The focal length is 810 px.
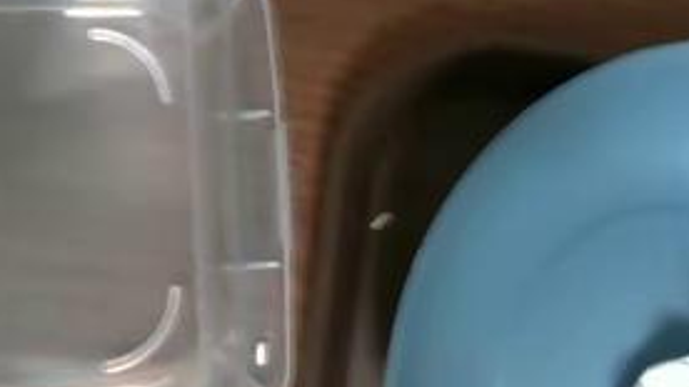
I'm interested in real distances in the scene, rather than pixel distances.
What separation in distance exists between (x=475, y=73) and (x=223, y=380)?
4.87 inches

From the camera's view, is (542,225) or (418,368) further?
(542,225)

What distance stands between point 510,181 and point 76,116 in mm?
129

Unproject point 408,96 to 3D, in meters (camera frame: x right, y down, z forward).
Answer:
(0.021, -0.031, 0.258)

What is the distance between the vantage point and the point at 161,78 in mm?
249

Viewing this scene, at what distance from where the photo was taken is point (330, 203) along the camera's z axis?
25.2cm

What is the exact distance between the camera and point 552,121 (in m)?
0.21

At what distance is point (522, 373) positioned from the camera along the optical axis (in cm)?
24.8

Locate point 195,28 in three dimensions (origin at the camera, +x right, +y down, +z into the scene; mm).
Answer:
(-45, -51, 251)

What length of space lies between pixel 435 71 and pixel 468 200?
68 mm

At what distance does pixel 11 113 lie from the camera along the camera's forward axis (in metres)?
0.24

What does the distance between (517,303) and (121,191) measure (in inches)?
4.89

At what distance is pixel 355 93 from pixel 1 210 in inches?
4.34

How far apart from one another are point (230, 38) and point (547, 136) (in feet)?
0.33

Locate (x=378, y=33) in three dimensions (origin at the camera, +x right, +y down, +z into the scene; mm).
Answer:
(11, -51, 259)

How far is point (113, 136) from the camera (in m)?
0.25

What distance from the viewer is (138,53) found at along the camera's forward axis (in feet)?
0.82

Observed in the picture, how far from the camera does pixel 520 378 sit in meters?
0.25

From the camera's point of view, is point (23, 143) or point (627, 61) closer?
point (627, 61)

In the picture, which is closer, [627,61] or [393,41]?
[627,61]

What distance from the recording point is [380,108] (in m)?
0.26
